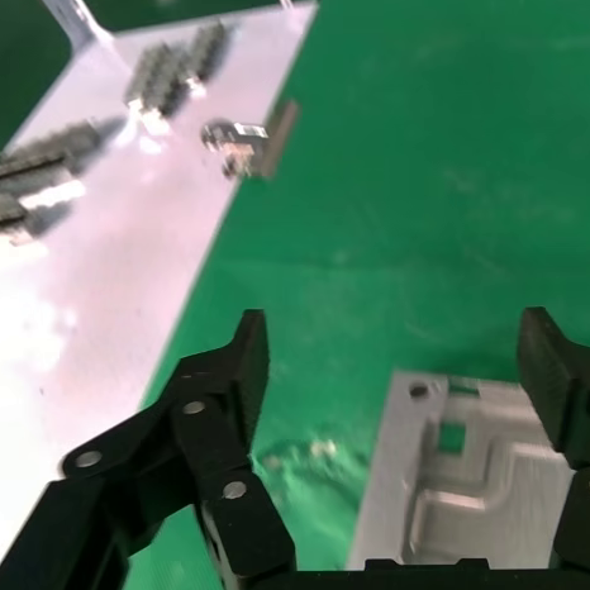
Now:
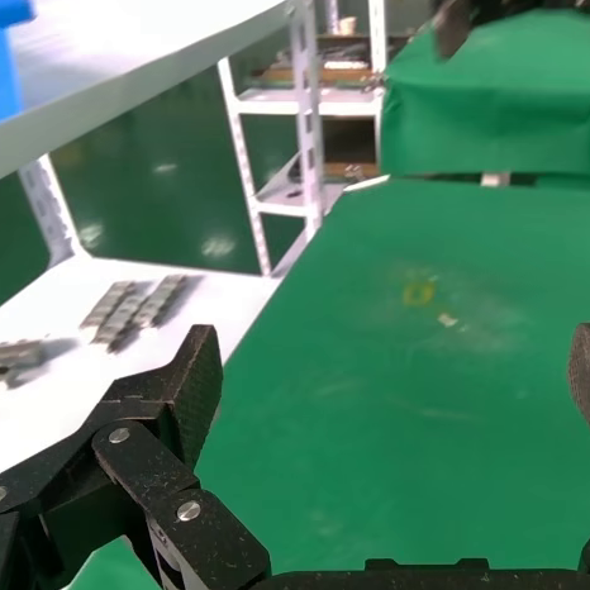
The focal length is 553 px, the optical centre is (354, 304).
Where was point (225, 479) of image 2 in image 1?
[329, 171]
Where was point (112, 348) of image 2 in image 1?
[164, 115]
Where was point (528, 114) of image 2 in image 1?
out of view
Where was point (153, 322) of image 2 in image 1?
[199, 78]
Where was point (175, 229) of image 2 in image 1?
hidden
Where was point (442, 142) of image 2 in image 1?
out of view
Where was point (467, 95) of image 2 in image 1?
out of view
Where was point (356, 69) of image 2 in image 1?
out of view
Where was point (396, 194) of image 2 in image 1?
out of view
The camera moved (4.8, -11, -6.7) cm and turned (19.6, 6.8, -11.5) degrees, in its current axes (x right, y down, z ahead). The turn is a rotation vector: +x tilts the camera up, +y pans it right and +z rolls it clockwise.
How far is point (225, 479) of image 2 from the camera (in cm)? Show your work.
Same point in image 1: (329, 171)
Lens distortion: small
With the camera's turn undone = (329, 171) rotated by (-19.6, -6.8, 11.5) degrees = (272, 353)
Disparity in y = 353 - 479 = -126 px
Pixels from centre = 353 - 304 = 49 px
Depth = (focal length * move down - pixels from centre * move ahead) / disparity = (553 * (-11) - 49 * (-6.7)) / (-126) = (-6083 - (-328.3)) / (-126) = -5754.7 / (-126) = 45.7 cm
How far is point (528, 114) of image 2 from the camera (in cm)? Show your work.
Same point in image 1: out of view, so can't triangulate
Estimated depth ≈ 136.0 cm
